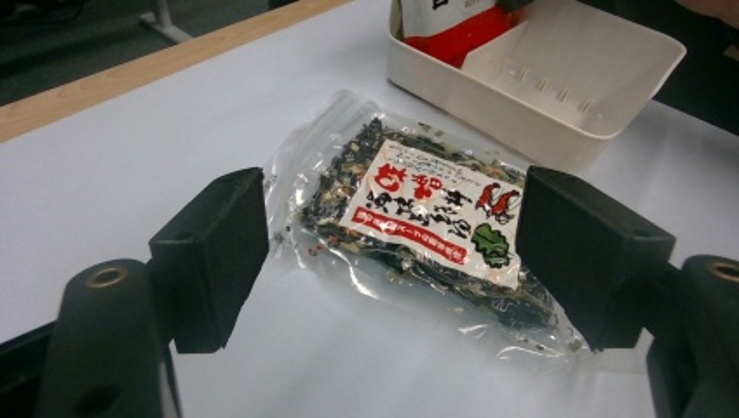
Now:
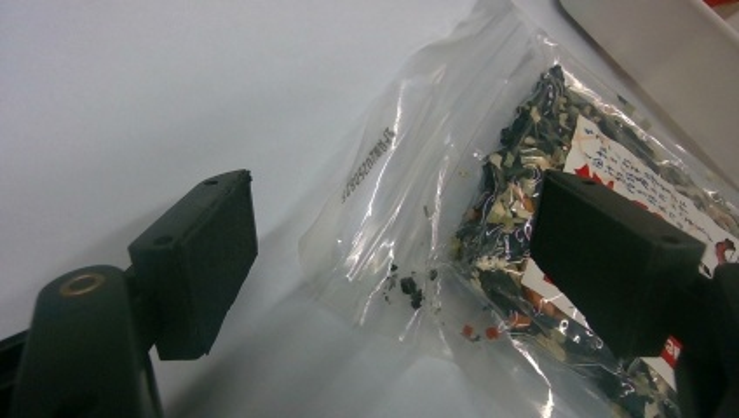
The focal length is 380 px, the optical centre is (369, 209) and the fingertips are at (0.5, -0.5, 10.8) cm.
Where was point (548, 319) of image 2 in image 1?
[353, 238]
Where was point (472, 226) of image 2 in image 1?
[310, 205]
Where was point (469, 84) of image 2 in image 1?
[316, 141]
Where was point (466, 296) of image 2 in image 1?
[307, 235]
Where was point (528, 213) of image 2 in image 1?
[346, 194]
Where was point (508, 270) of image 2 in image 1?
[332, 221]
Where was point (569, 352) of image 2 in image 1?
[362, 249]
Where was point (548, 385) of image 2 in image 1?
[349, 264]
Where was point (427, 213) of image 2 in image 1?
[288, 205]
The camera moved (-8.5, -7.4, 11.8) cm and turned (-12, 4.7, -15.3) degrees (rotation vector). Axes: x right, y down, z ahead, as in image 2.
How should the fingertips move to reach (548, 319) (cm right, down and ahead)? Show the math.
Match in image 1: (353, 238)
Lens distortion: small
Corrected for the turn = (353, 238) rotated by (12, -4.7, 15.3) degrees = (325, 149)
Disparity in x = 325 - 548 = -223 px
Pixels from centre = 325 - 369 = -44 px
Depth = (focal length * move right - pixels from centre * move ahead) / disparity = (380 * (-8.5) - (-44) * 11.8) / (-223) = (-3230 - (-519.2)) / (-223) = -2710.8 / (-223) = 12.2 cm
Right of the camera = (x - centre x) * depth / focal length = (548 - 369) * 12.2 / 380 = 5.7 cm
Down from the camera = (y - centre y) * depth / focal length = (319 - 209) * 12.2 / 380 = 3.5 cm
Offset = (right, down, depth) - fingertips = (5.7, 3.5, 12.2) - (0.5, -0.5, 10.8) = (5.2, 4.0, 1.4) cm
Would the fingertips close on that exact spot? no
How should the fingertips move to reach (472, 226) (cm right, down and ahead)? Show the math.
Match in image 1: (310, 205)
Lens distortion: small
Corrected for the turn = (310, 205) rotated by (12, -4.7, 15.3) degrees = (290, 104)
Disparity in x = 290 - 472 = -182 px
Pixels from centre = 290 - 369 = -79 px
Depth = (focal length * move right - pixels from centre * move ahead) / disparity = (380 * (-8.5) - (-79) * 11.8) / (-182) = (-3230 - (-932.2)) / (-182) = -2297.8 / (-182) = 12.6 cm
Right of the camera = (x - centre x) * depth / focal length = (472 - 369) * 12.6 / 380 = 3.4 cm
Down from the camera = (y - centre y) * depth / focal length = (226 - 209) * 12.6 / 380 = 0.6 cm
Offset = (right, down, depth) - fingertips = (3.4, 0.6, 12.6) - (0.5, -0.5, 10.8) = (2.9, 1.1, 1.8) cm
Would the fingertips close on that exact spot? maybe
